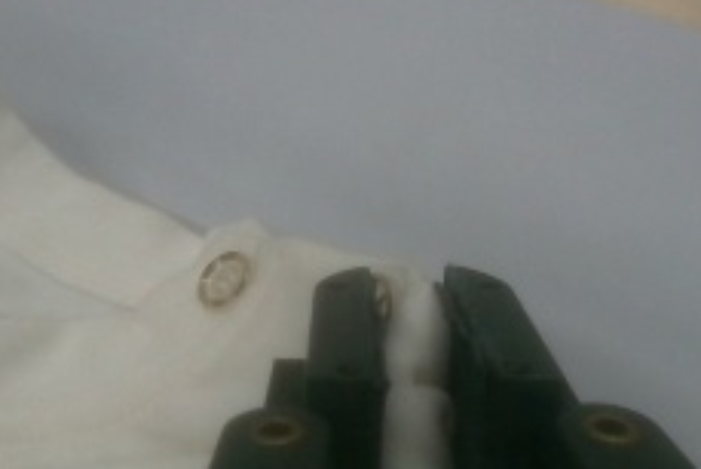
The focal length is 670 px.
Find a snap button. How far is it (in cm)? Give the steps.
Position in the image: (224, 280)
Edge pixels: (203, 304), (243, 254)
Apparent size = √((243 − 203)² + (304 − 254)²) = 64 px
Physical size ≈ 1.3 cm
Depth = focal length × physical size ÷ apparent size = 670 × 1.3 ÷ 64 = 13.6 cm
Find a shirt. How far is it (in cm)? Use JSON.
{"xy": [4, 338], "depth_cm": 13.5}
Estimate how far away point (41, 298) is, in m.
0.147
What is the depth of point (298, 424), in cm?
7.1
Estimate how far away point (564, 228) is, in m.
0.176
